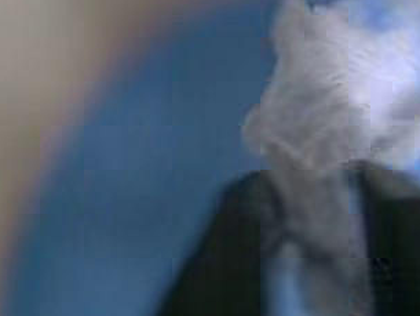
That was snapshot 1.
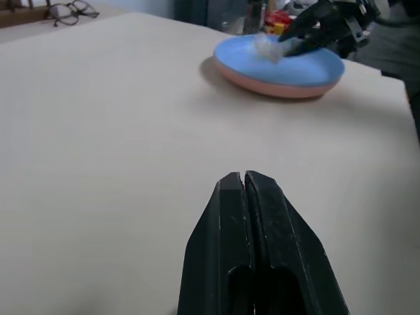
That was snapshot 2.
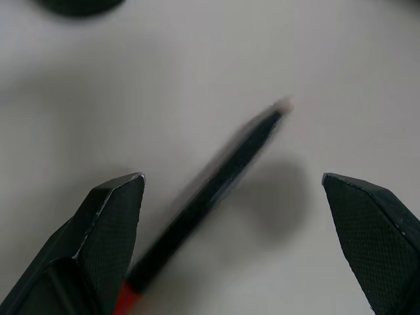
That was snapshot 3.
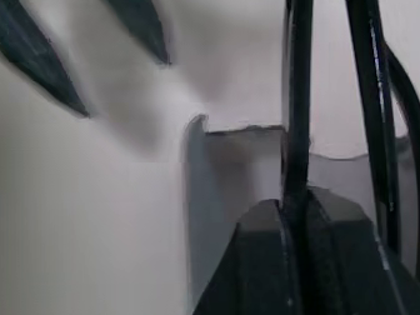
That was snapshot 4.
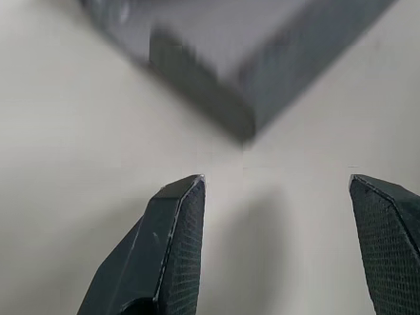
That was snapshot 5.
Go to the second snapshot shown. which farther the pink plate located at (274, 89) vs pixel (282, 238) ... pink plate located at (274, 89)
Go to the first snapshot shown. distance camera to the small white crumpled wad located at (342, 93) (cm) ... 11
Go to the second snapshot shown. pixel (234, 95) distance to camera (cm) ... 37
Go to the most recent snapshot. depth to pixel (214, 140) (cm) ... 14
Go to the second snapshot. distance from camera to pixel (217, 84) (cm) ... 39
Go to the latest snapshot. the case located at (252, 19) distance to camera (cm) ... 17
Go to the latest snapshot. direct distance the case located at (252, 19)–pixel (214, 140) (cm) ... 7
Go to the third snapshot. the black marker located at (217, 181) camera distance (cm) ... 11
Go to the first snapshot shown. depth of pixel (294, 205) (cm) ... 10
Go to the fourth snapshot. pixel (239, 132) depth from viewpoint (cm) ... 24
